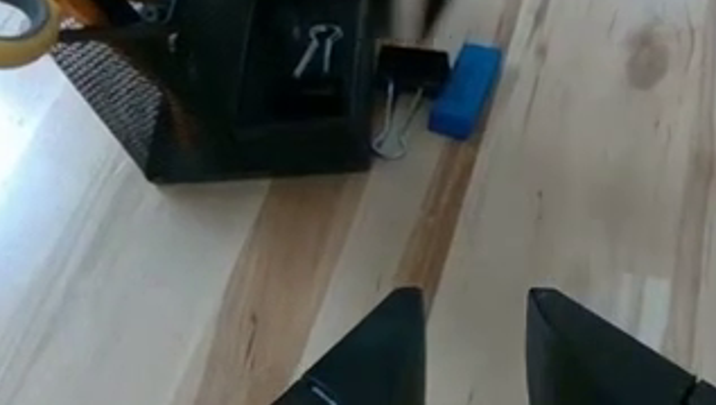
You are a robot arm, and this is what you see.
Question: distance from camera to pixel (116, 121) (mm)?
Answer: Depth: 313 millimeters.

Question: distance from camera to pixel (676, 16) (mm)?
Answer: Depth: 342 millimeters.

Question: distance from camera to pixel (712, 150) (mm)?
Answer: Depth: 301 millimeters.

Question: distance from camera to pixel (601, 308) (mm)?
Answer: Depth: 276 millimeters.

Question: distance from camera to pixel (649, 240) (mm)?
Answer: Depth: 285 millimeters.

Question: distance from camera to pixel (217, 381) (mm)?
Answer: Depth: 293 millimeters.

